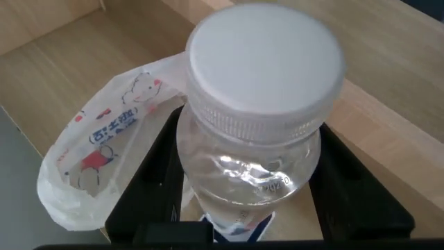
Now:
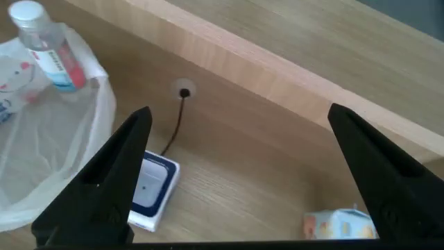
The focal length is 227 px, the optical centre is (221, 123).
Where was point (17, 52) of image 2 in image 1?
[156, 70]
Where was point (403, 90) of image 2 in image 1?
out of view
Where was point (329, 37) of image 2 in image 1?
out of view
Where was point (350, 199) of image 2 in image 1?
out of view
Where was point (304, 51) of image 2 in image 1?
out of view
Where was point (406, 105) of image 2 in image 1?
out of view
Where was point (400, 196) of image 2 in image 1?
on the gripper
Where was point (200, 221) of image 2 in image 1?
out of view
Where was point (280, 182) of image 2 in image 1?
out of view
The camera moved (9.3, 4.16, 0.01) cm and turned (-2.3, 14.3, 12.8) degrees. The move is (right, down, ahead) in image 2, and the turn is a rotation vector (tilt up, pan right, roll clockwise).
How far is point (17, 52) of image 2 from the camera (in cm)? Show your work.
Match in image 1: (156, 70)
Lens distortion: small
With the camera's turn undone = (156, 70) rotated by (2.3, -14.3, -12.8) degrees = (75, 78)
Disparity in x = 75 - 17 = 58 px
Pixels from centre = 75 - 221 = -146 px
Depth = (focal length × move right - pixels from centre × move ahead) / disparity = (227 × 9.3 - (-146) × 0.01) / 58 = (2111.1 - (-1.46)) / 58 = 2112.56 / 58 = 36.4 cm
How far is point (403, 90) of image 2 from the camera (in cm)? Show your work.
Match in image 1: out of view, so can't triangulate
Depth ≈ 30.6 cm
